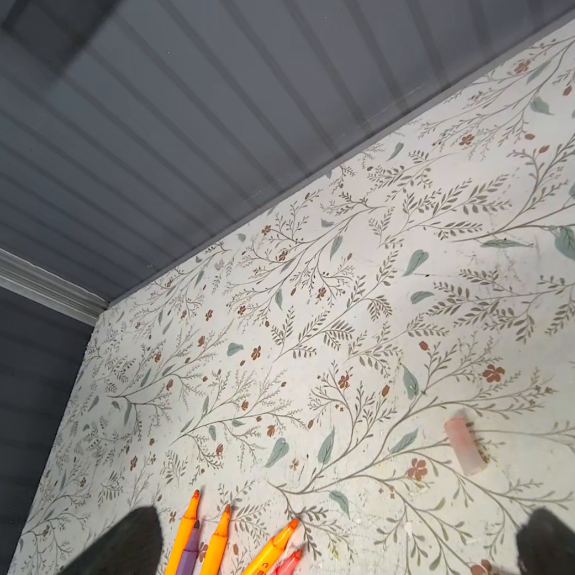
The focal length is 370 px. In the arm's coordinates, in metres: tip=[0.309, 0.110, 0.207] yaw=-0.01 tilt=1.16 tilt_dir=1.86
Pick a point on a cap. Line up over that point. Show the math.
Cap: at (464, 446)
Where the gripper would land: (513, 562)
Gap right in the image ≈ -0.015 m
Gap up in the image ≈ 0.067 m
Image right, in the arm's axes = (cos(yaw), sin(yaw)) = (cos(-0.01), sin(-0.01)) = (1.000, -0.010)
Image up, in the arm's axes = (-sin(yaw), cos(yaw)) = (0.010, 1.000)
Move = gap right * image right + gap up * image up = -0.015 * (1.000, -0.010) + 0.067 * (0.010, 1.000) = (-0.014, 0.067) m
Target = tip + move = (0.309, 0.110) + (-0.014, 0.067) = (0.295, 0.177) m
Length of the move = sqrt((-0.014)^2 + 0.067^2) = 0.068 m
Lined up before moving (within 0.02 m)? 0.068 >= 0.02, so no
